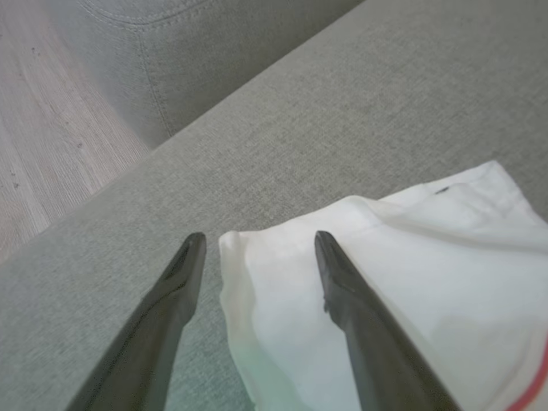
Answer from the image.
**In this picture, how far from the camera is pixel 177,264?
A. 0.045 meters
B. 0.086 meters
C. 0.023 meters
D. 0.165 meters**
B

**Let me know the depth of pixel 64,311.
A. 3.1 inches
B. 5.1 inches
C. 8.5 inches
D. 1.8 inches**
B

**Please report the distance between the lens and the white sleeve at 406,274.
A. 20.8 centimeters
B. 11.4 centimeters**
B

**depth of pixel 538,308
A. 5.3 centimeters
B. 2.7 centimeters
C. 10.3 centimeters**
C

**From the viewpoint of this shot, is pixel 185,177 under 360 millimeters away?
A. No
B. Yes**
B

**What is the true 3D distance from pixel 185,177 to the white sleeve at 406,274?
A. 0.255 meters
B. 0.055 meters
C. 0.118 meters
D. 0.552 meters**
C

